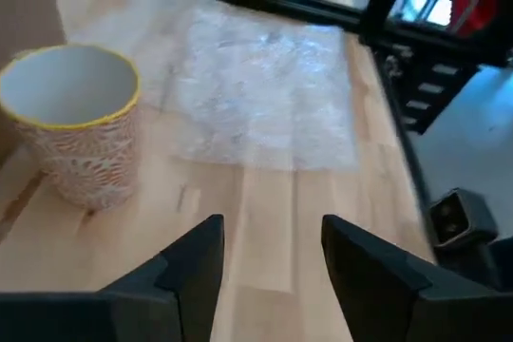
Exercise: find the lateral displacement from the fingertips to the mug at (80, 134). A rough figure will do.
Probably 104 millimetres left.
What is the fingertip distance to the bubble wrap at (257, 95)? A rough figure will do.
Close to 286 millimetres.
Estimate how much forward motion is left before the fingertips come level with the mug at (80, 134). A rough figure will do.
73 millimetres in the pointing direction.
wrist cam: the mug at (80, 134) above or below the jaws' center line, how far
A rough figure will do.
A correction of 17 millimetres up.
